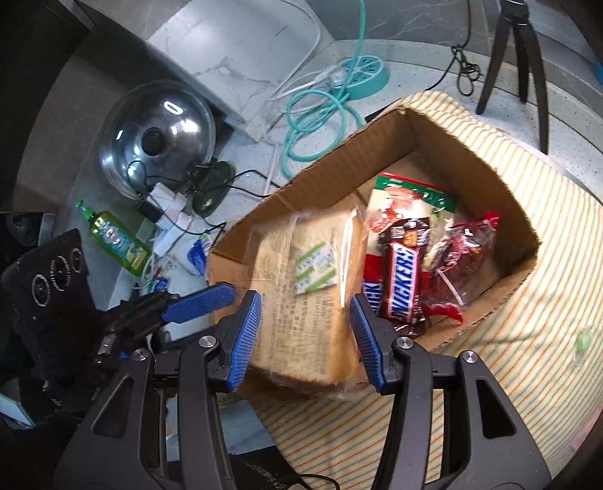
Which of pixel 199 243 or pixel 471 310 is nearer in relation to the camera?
pixel 471 310

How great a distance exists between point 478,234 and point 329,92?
34.9 centimetres

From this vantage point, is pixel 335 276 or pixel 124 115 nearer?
pixel 335 276

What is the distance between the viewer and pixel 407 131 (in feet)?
0.611

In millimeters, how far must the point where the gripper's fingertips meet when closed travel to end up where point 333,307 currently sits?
18

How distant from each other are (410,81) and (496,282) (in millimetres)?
341

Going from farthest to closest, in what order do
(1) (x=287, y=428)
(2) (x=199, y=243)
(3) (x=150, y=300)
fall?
1. (2) (x=199, y=243)
2. (1) (x=287, y=428)
3. (3) (x=150, y=300)

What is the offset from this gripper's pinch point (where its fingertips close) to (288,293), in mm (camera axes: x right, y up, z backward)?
(-11, -1, -26)

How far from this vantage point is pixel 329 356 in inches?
4.79

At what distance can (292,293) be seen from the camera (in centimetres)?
15.4

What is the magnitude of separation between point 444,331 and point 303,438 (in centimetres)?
18.4

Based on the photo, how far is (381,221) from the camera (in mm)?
180

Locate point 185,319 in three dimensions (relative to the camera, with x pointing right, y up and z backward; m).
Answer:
(-0.086, -0.059, -0.149)

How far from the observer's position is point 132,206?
578 mm

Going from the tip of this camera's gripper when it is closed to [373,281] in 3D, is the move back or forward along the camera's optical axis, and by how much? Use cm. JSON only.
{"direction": "forward", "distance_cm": 4.6}

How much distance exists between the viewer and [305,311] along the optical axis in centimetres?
14.3

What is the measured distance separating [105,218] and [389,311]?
2.182 ft

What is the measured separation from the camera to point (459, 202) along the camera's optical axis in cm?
17.0

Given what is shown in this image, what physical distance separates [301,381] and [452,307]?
10.4 cm

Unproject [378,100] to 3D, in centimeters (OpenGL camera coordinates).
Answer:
(12.4, 22.7, -31.7)

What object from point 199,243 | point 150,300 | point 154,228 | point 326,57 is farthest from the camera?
point 154,228

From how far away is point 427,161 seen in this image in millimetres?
198

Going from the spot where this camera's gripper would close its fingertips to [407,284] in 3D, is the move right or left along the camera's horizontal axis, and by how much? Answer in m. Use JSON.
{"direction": "right", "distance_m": 0.070}

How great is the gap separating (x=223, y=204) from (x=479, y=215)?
0.422 m

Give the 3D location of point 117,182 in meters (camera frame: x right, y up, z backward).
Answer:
(-0.456, 0.137, -0.427)

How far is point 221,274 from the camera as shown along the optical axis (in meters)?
0.242

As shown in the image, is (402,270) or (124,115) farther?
(124,115)
